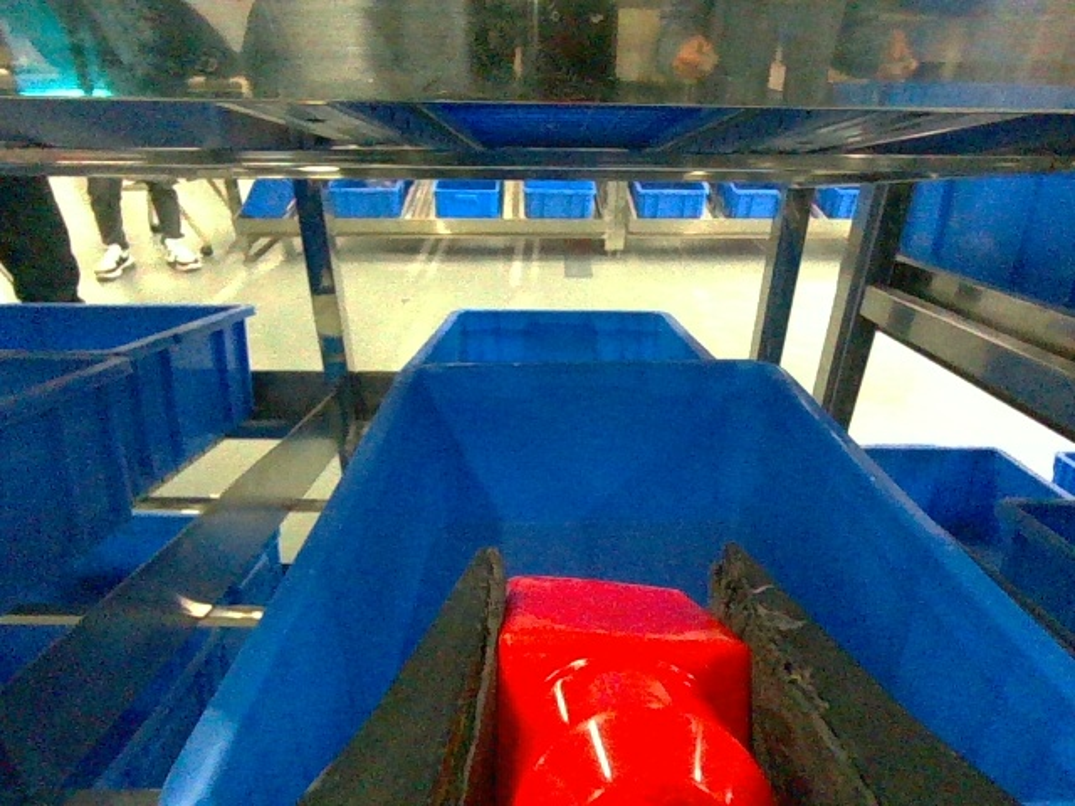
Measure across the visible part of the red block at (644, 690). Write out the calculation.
Physical size ≈ 3.1 cm
Endpoints: (499, 690), (749, 690)
Size in pixels = 749 − 499 = 250 px
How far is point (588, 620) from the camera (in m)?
0.084
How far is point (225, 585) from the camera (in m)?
0.642
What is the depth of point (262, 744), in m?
0.255
